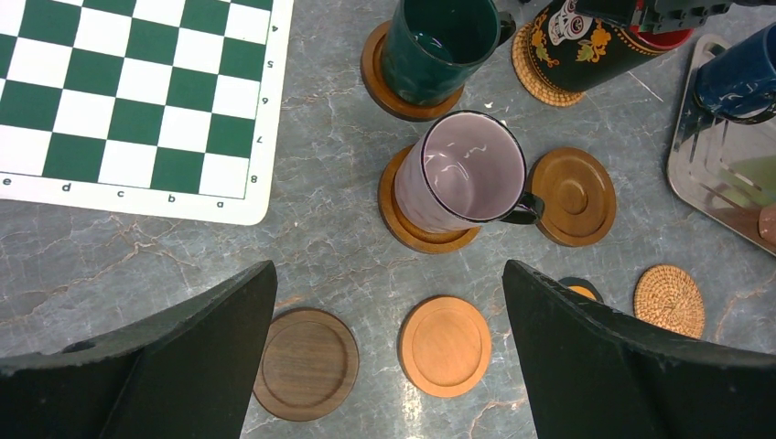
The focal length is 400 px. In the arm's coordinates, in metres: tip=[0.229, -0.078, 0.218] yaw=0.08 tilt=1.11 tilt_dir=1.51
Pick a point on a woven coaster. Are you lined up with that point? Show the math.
Woven coaster: pixel (523, 69)
Spot straight below the gripper: (328, 290)
Gap right in the image ≈ 0.208 m
Gap up in the image ≈ 0.244 m
Image right, in the arm's axes = (cos(yaw), sin(yaw)) = (cos(0.08), sin(0.08)) = (0.997, 0.080)
Image up, in the arm's axes = (-sin(yaw), cos(yaw)) = (-0.080, 0.997)
Move = gap right × image right + gap up × image up = 0.208 × (0.997, 0.080) + 0.244 × (-0.080, 0.997) = (0.188, 0.260) m
Target = tip + move = (0.229, -0.078) + (0.188, 0.260) = (0.417, 0.182) m
Length of the move = √(0.188² + 0.260²) = 0.321 m
Lined up (within 0.02 m)? 0.321 ≥ 0.02, so no
